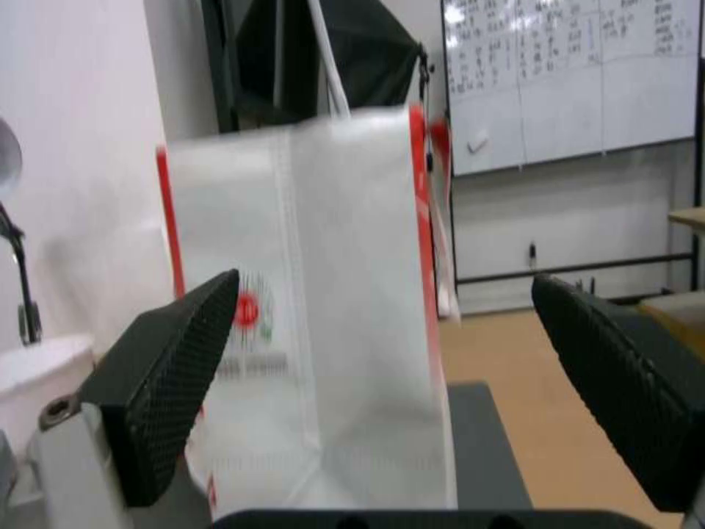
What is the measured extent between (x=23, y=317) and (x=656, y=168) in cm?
343.0

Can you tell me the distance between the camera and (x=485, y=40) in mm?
2236

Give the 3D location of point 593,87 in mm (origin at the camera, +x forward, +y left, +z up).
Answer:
(2195, -1490, 847)

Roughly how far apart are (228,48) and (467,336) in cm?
72.0

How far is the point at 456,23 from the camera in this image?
2.245 metres

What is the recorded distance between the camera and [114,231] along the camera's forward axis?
2.766ft

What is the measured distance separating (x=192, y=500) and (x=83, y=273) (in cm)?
70.0

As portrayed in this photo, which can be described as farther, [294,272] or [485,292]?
[485,292]

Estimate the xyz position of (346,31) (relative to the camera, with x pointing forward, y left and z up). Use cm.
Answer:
(121.4, 2.3, 60.8)

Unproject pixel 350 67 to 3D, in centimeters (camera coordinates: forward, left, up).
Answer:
(122.1, 1.0, 51.8)

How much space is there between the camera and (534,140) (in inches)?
90.54

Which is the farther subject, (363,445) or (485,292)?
(485,292)

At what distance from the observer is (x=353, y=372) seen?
0.251 metres

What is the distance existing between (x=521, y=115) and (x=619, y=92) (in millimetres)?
575

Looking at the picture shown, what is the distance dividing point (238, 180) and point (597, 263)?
10.215ft

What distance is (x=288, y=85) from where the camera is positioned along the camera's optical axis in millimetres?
1112

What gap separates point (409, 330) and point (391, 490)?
9.4cm

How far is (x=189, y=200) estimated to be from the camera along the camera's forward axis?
0.256 m

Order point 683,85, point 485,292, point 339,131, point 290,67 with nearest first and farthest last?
point 339,131
point 290,67
point 683,85
point 485,292

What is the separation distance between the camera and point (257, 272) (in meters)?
0.259

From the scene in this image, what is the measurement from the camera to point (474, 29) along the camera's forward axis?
7.330ft

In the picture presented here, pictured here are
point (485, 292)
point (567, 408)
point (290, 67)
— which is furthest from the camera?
point (485, 292)
